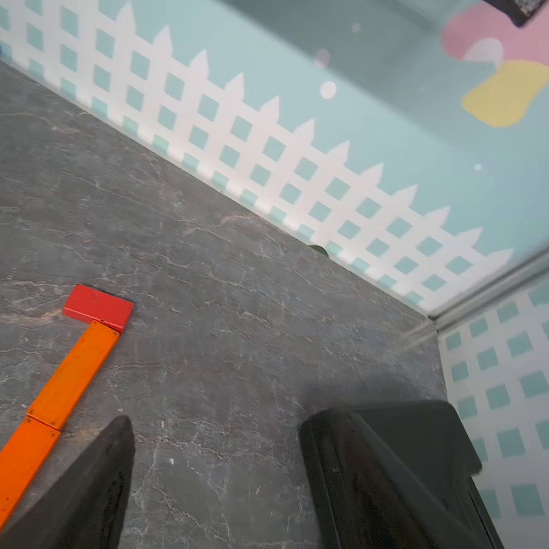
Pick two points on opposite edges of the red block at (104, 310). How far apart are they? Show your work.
Real span ≈ 6.3 cm
Edges: (68, 298), (128, 319)
Span in the image = sqrt((128 - 68)^2 + (319 - 298)^2) = 64 px
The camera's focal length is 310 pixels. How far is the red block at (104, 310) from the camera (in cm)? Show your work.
Depth = focal length * real span / span in the image = 310 * 6.3 / 64 = 30.5 cm
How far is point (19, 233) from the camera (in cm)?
34.7
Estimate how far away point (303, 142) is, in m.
0.486
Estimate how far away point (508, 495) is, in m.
0.382
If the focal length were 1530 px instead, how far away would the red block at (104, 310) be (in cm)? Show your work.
Depth = focal length * real span / span in the image = 1530 * 6.3 / 64 = 150.6 cm
